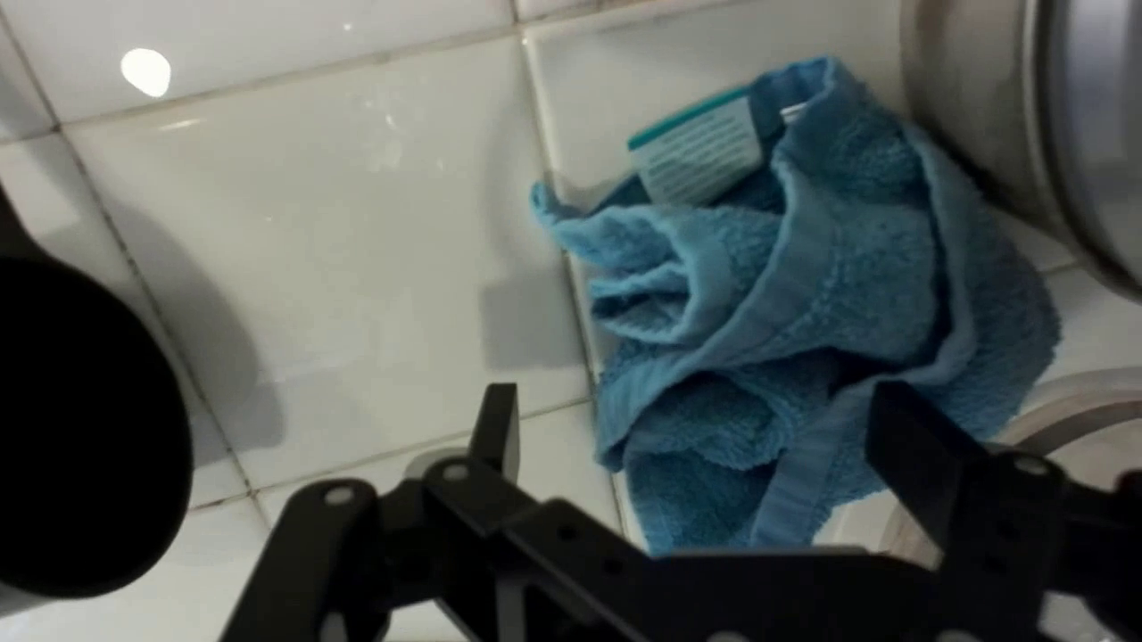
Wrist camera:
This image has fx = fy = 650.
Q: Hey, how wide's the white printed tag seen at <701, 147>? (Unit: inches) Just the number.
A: 1.3
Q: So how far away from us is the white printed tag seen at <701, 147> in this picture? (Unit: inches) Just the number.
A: 6.9
